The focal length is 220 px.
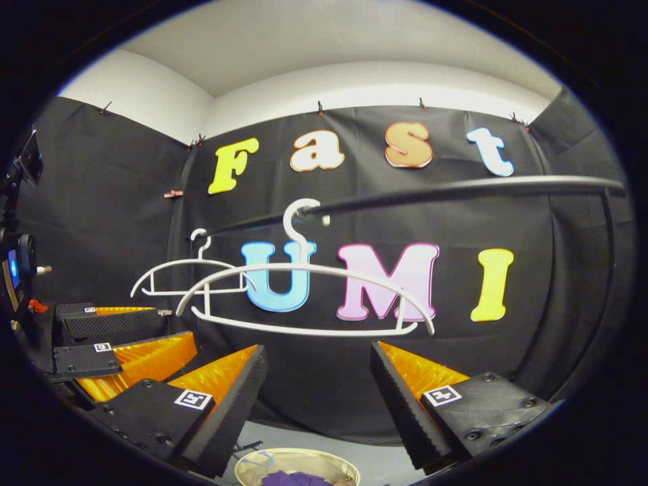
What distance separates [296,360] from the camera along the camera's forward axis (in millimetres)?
630

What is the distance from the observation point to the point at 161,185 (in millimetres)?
809

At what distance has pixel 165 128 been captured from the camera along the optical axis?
1.20m

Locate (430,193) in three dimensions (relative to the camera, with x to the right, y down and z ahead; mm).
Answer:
(98, -52, 177)

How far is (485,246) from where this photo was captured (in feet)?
1.95

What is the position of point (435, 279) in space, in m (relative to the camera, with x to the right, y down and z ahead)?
(0.355, 0.130, 0.615)

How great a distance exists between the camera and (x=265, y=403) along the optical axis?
61.8cm

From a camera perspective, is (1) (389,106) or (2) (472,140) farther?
(1) (389,106)

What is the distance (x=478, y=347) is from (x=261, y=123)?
1.40 m

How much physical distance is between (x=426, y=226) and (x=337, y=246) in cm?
31.3

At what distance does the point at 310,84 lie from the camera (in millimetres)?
1327

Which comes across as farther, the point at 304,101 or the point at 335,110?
the point at 304,101

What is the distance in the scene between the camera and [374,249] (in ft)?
2.25

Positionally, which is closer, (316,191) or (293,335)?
(293,335)

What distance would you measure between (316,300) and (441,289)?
0.41m

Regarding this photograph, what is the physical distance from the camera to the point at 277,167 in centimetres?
81.0

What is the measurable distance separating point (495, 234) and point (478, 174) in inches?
10.30
